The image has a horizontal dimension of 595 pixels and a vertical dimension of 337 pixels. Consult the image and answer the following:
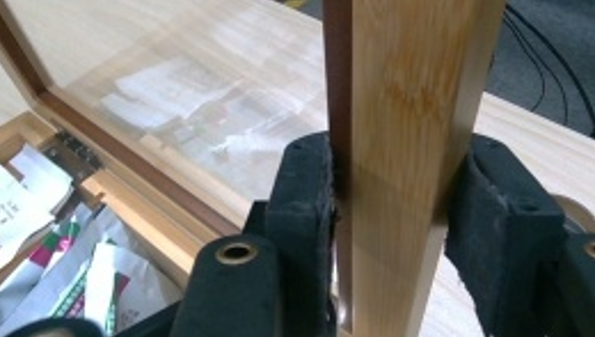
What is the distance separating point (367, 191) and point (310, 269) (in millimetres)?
25

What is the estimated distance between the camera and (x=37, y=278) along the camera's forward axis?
8.39 inches

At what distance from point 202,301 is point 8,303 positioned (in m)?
0.18

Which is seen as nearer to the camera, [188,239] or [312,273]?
[312,273]

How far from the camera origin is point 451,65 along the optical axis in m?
0.07

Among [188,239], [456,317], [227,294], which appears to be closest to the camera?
[227,294]

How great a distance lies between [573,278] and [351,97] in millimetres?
43

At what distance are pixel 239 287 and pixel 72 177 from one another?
0.676 ft

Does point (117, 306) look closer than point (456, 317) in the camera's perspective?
Yes

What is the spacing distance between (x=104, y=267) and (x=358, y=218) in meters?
0.13

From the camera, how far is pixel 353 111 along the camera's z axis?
0.08 metres

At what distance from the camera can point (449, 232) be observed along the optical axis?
9.6 centimetres

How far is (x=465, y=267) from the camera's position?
0.09m

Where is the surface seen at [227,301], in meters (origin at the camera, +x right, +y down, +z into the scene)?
(-0.008, 0.016, 0.062)

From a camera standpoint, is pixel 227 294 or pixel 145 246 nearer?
pixel 227 294

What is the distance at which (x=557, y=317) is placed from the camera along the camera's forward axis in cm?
6.9

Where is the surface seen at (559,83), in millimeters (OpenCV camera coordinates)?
(713, -230, 1277)

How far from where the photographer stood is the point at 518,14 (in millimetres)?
1484

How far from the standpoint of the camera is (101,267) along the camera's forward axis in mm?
200

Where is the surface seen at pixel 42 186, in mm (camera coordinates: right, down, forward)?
(-119, 8, 247)

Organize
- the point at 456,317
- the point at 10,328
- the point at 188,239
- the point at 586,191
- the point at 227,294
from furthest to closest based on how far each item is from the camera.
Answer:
the point at 586,191 → the point at 456,317 → the point at 188,239 → the point at 10,328 → the point at 227,294

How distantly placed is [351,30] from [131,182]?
18.1 cm

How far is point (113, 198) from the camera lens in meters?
0.23
